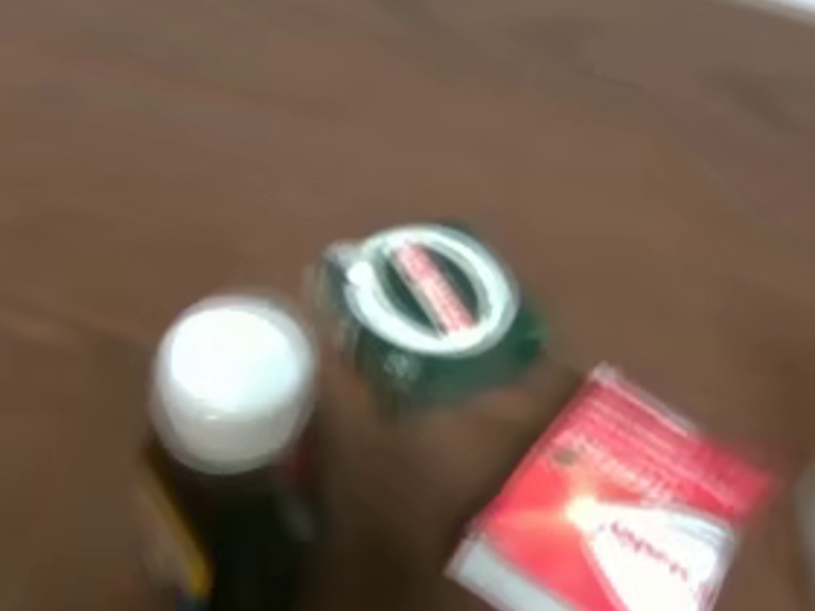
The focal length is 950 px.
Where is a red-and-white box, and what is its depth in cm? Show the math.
Position in the image: (615, 522)
Opposite edges: (517, 469), (712, 600)
Size in pixels = sqrt((712 - 517)**2 + (600 - 469)**2) = 235 px
True size ~ 6.8 cm
Distance from the camera = focal length * true size / size in pixels = 950 * 6.8 / 235 = 27.5 cm
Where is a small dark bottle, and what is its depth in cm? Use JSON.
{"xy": [231, 472], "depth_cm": 19.3}
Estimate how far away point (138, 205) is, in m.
0.354
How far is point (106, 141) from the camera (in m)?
0.369
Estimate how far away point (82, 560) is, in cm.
27.4
